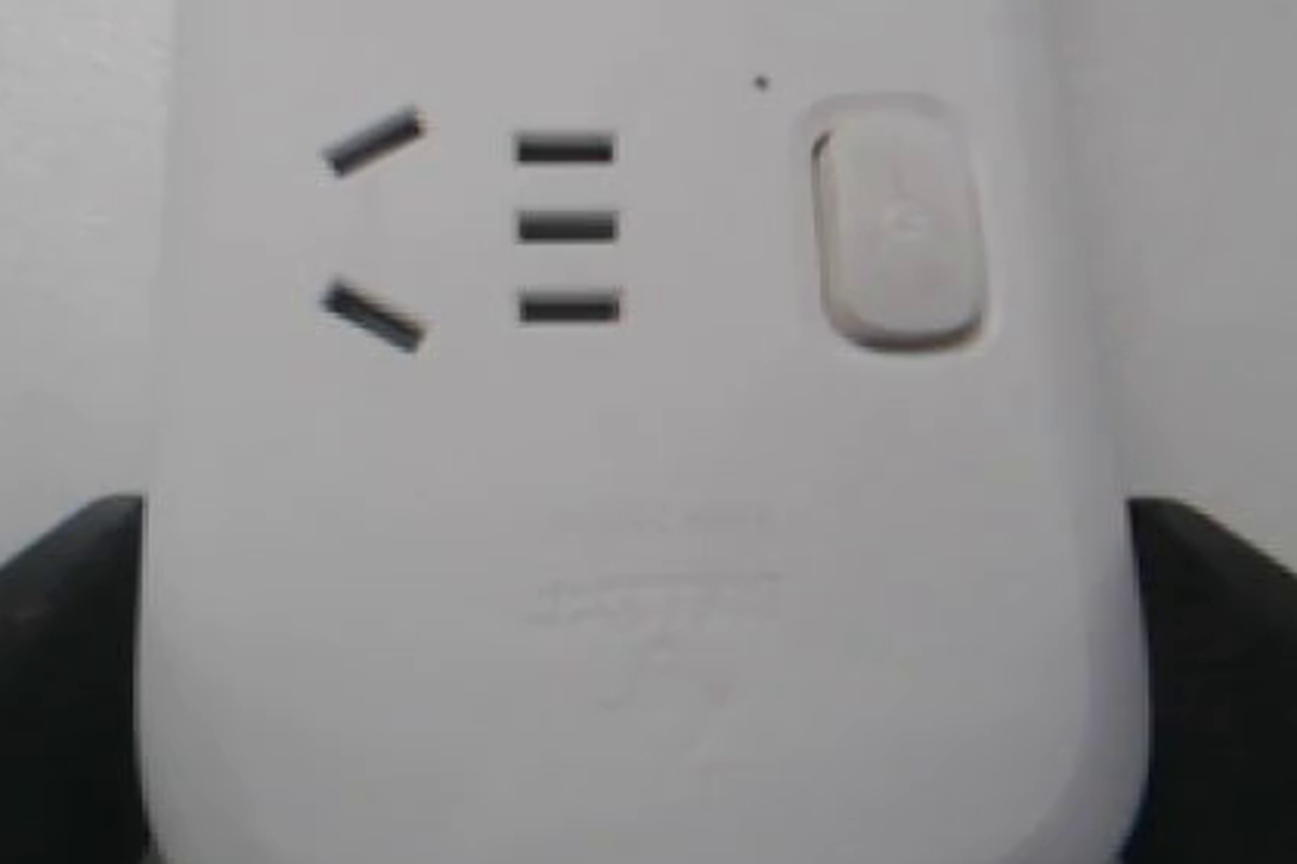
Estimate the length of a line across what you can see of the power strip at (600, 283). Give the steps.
Physical size: about 6.7 cm
Endpoints: (165, 283), (1075, 283)
Apparent size = 1075 - 165 = 910 px
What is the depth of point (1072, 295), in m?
0.116
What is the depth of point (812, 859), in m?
0.098
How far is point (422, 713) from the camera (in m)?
0.098
